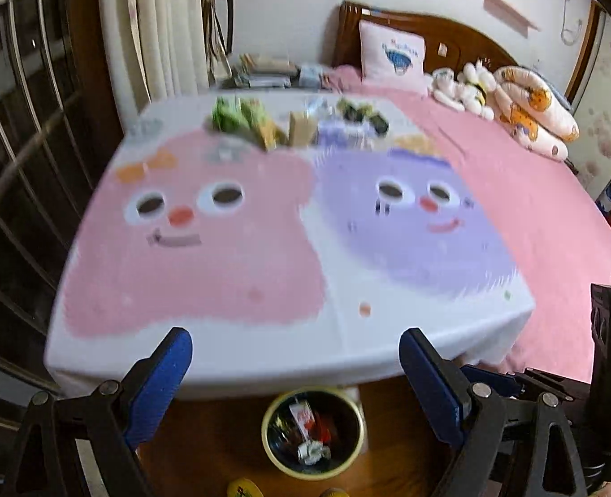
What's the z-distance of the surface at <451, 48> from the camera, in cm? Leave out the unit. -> 115.0
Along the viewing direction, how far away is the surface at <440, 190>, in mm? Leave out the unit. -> 435
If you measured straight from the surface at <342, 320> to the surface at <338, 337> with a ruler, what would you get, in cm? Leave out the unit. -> 1.8
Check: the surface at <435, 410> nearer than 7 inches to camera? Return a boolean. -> True
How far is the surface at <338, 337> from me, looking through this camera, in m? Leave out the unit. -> 0.261
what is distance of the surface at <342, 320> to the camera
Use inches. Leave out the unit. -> 10.7
